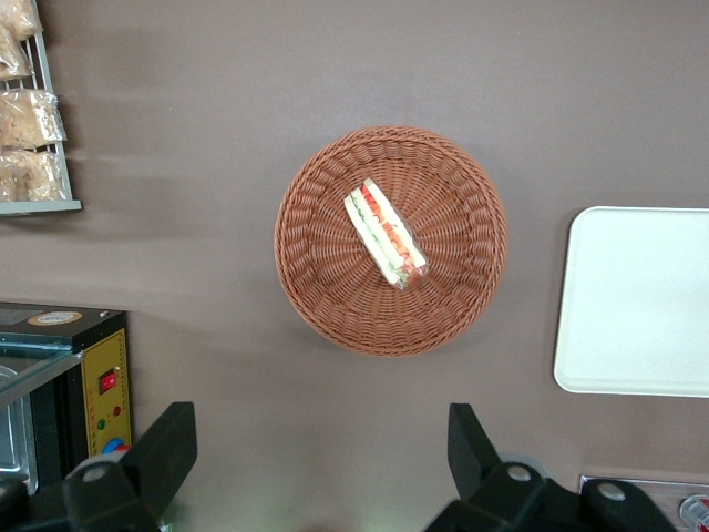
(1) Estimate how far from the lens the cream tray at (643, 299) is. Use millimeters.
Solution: roughly 591 mm
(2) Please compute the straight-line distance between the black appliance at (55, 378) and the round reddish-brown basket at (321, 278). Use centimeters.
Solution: roughly 34.7 cm
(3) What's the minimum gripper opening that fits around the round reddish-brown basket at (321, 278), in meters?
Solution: roughly 0.291 m
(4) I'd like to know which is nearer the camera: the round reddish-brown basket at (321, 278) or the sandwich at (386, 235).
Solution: the sandwich
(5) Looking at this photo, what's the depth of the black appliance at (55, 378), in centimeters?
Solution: roughly 51.6 cm
